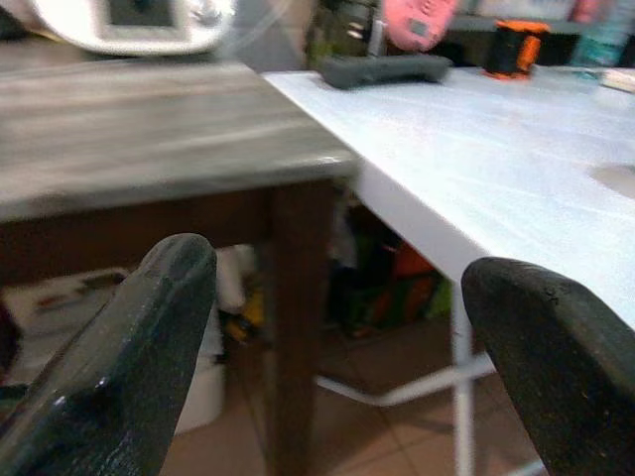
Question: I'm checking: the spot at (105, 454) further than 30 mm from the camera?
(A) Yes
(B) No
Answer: (A)

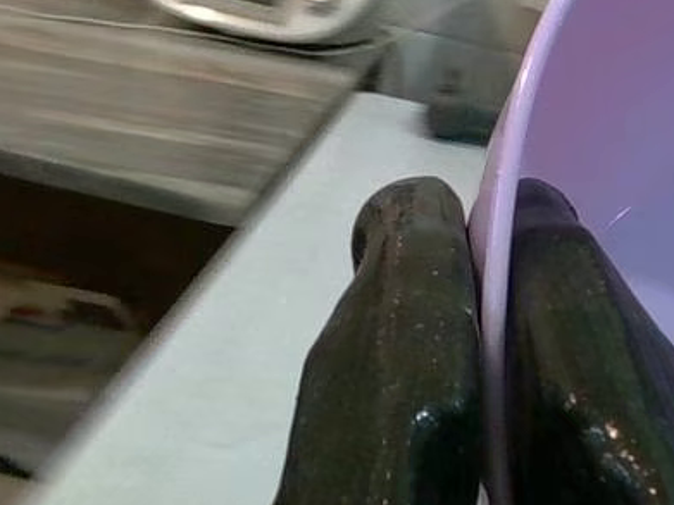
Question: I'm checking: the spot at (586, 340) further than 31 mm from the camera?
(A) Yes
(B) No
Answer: (A)

